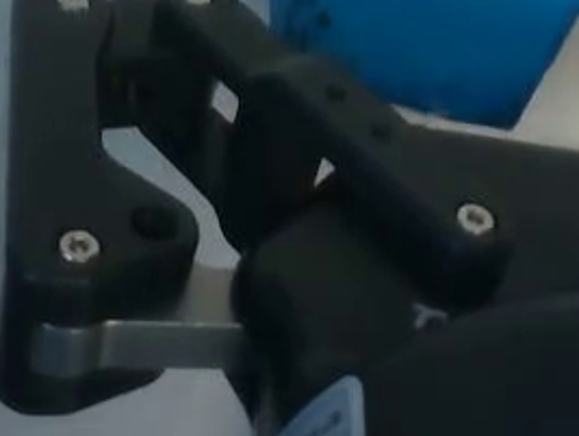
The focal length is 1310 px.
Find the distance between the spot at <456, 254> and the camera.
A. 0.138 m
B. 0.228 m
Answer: A.
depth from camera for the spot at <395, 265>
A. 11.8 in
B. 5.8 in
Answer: B.
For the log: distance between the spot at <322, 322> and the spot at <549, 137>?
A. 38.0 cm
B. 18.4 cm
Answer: B.
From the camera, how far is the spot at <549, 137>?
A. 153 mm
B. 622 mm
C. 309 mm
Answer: C.
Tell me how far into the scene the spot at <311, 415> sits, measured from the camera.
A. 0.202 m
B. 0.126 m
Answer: B.
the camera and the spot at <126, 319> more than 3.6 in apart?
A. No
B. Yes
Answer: B.
